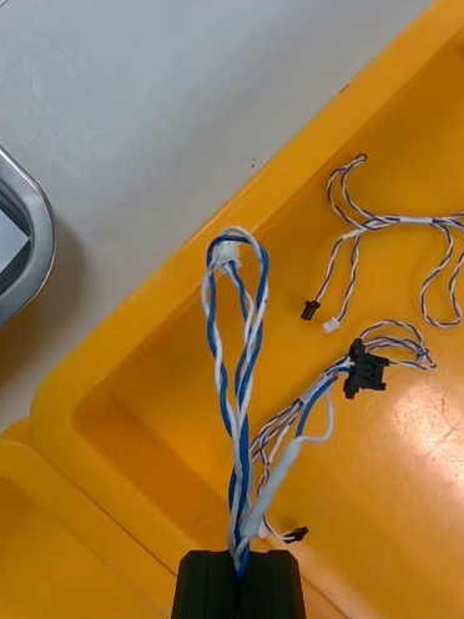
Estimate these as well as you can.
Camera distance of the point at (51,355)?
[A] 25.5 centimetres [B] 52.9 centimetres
A

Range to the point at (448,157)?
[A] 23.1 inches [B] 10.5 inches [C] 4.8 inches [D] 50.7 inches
B

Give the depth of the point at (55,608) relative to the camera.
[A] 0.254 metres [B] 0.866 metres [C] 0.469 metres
A

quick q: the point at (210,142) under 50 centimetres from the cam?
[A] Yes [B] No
A

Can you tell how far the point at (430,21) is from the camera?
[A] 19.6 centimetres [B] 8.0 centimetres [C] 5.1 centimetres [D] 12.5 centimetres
A

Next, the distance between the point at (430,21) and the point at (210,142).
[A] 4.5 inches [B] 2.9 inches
A

